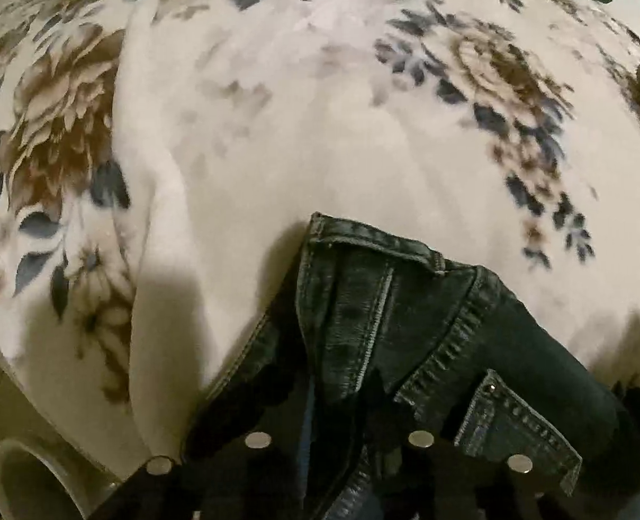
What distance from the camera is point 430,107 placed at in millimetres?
148

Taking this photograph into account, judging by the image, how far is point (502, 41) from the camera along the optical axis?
0.18 metres

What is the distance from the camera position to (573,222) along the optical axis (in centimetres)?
14.0

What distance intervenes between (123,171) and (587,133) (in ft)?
0.99

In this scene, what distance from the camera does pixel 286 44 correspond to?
0.15 metres

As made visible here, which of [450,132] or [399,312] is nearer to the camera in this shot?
[399,312]

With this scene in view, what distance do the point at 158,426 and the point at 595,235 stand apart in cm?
25.0

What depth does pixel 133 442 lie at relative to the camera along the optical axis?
115mm

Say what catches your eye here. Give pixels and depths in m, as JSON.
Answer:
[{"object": "jeans", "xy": [439, 336], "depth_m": 0.113}, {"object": "blanket", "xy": [280, 145], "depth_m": 0.136}]

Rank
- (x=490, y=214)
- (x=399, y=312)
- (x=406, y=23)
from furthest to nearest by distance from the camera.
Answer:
1. (x=406, y=23)
2. (x=490, y=214)
3. (x=399, y=312)

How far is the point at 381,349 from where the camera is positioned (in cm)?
11.0

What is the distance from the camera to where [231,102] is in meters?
0.14

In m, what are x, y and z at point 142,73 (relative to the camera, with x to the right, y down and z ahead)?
(-0.106, -0.114, 0.147)

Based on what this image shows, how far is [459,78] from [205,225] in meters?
0.16

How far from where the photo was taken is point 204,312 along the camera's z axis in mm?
122

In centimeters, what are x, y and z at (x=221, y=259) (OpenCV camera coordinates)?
(-4.0, -0.1, 12.7)

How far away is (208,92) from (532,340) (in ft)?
0.63

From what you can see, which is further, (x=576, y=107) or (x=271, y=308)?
(x=576, y=107)
